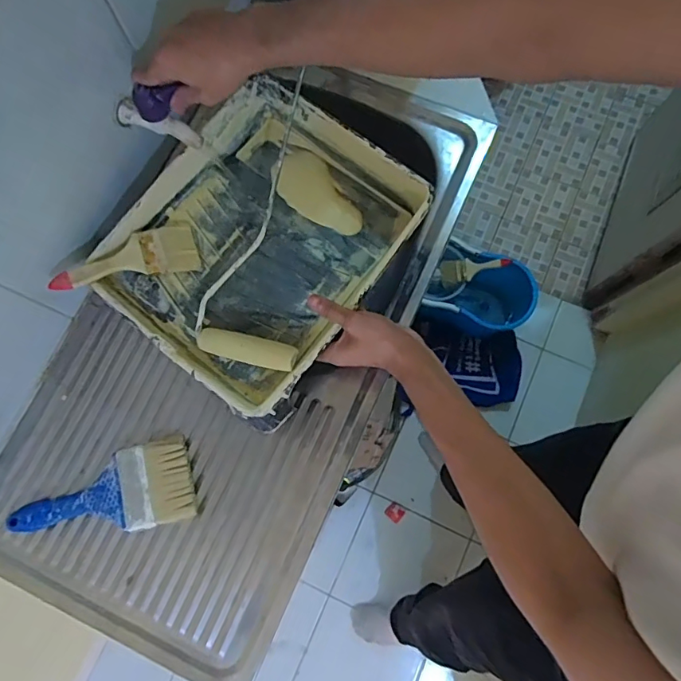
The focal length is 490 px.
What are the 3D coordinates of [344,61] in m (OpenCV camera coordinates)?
(0.003, -0.233, 0.410)

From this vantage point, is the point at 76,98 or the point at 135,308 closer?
the point at 76,98

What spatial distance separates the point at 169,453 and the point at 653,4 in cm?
59.5

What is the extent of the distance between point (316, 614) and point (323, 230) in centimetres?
117.3

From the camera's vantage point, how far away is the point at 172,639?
22.43 inches

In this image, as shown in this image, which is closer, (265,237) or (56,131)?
(56,131)

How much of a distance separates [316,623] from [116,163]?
1273mm

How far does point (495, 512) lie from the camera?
41.3 centimetres

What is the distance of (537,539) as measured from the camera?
393 millimetres

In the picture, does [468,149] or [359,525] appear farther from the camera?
[359,525]

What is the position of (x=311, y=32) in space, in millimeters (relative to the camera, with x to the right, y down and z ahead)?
(-23, -242, 386)

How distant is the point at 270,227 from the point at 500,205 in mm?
1219

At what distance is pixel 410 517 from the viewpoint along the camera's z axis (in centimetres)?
137.9

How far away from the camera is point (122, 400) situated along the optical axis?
642 millimetres

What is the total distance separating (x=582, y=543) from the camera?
0.39 meters

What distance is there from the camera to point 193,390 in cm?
63.3

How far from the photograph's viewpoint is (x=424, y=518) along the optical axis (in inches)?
54.35

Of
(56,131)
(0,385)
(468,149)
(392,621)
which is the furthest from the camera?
(392,621)

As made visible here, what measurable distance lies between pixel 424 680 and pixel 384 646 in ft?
0.45

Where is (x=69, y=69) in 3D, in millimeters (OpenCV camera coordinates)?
(-269, -269, 488)

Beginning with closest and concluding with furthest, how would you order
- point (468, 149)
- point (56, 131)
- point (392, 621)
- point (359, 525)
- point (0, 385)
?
1. point (56, 131)
2. point (0, 385)
3. point (468, 149)
4. point (392, 621)
5. point (359, 525)

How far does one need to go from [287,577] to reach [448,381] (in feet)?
0.99

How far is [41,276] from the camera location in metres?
0.56
